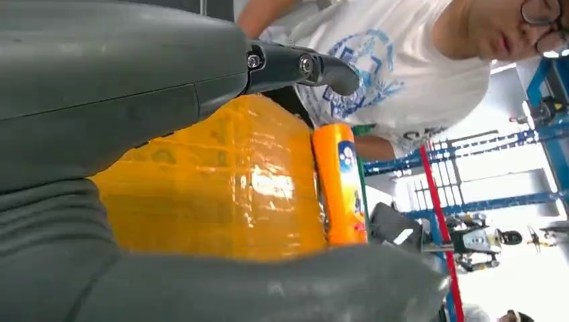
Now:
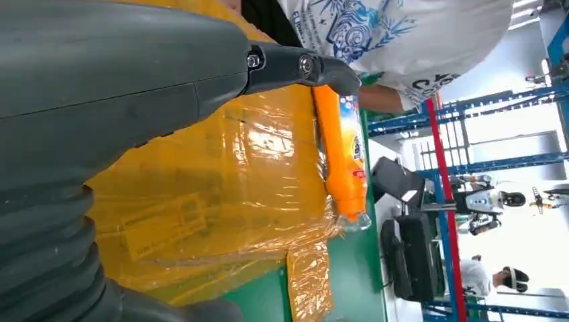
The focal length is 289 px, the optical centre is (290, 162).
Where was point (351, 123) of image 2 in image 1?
[350, 179]
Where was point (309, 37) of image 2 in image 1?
[307, 95]
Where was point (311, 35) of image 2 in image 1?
[308, 94]
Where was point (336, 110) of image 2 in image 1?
[336, 165]
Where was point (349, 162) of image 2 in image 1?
[350, 217]
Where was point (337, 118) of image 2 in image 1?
[336, 173]
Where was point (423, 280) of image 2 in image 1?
out of view
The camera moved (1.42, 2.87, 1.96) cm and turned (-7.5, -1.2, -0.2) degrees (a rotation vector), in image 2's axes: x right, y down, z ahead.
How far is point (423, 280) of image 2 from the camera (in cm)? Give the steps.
Same point in image 1: out of view, so can't triangulate
Estimated depth: about 86.8 cm
